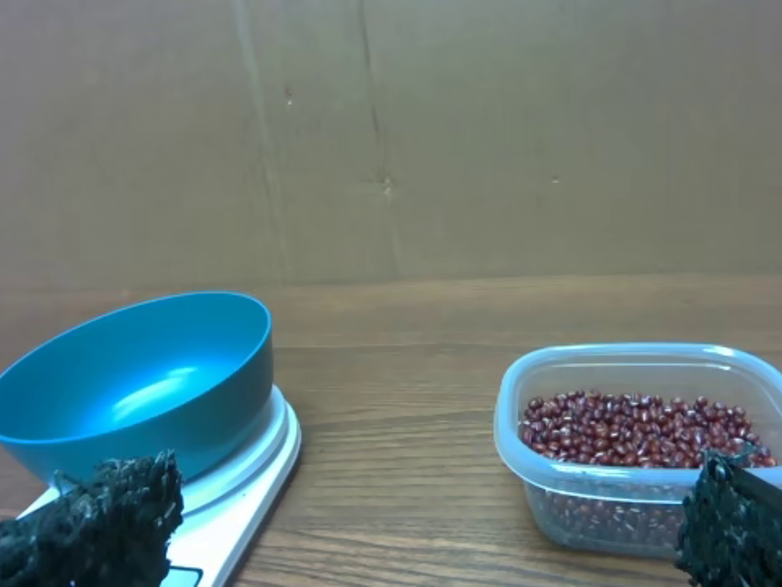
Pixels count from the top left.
Give me the side offset to the white scale at (x=233, y=494), measured from the fingertips. Measure in mm. Reply in plain English.
About 126 mm left.

do i go right to grab the glossy blue bowl at (x=149, y=382)?
no

How far ahead of your fingertips is the white scale at (x=233, y=494), counting only the way the gripper faces (mm)? Reply in plain English.
166 mm in the pointing direction.

up or down in the cam view to aim at the white scale at (x=233, y=494)
Reply in plain English.
Down in the wrist-cam view.

